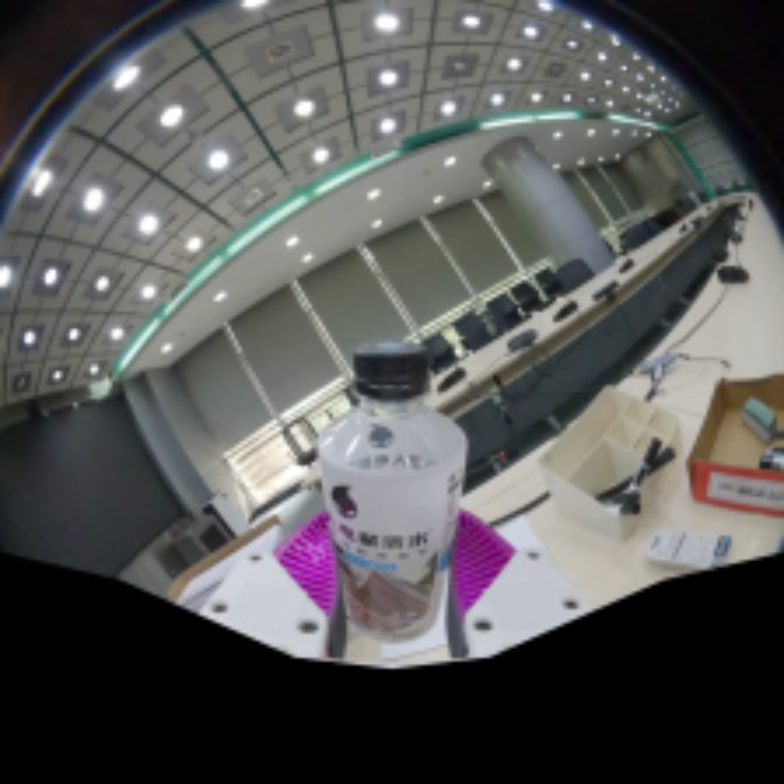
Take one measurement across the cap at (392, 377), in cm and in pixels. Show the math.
Real span: about 1.7 cm
Endpoints: (392, 344), (392, 400)
Span in the image = 400 - 344 = 56 px
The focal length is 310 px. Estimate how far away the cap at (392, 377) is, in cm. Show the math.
Depth = focal length * real span / span in the image = 310 * 1.7 / 56 = 9.4 cm
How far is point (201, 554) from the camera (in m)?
2.804
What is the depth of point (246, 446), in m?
4.782
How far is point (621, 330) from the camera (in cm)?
180.0
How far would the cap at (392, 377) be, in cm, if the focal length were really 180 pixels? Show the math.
Depth = focal length * real span / span in the image = 180 * 1.7 / 56 = 5.5 cm
